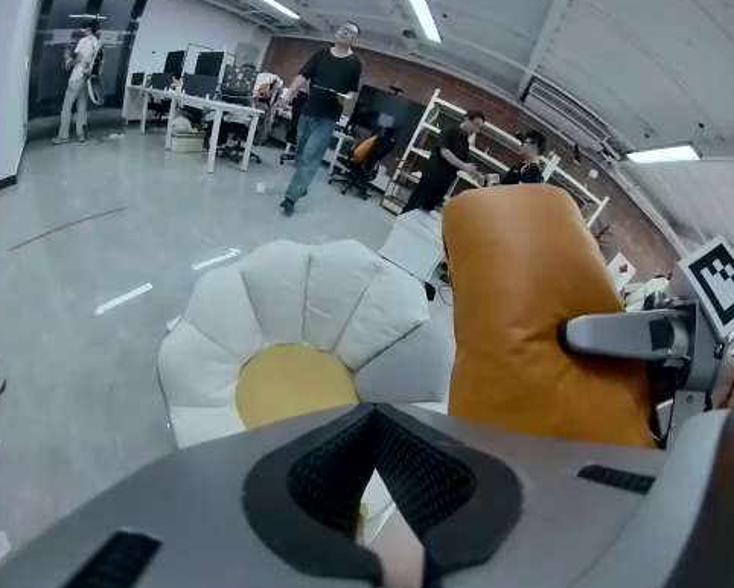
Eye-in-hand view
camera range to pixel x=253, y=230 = 1.65m
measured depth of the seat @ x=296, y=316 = 0.76m
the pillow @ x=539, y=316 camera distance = 0.14m
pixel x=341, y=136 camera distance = 3.55m
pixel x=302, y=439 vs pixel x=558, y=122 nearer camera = Pixel x=302, y=439
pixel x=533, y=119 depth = 2.76m
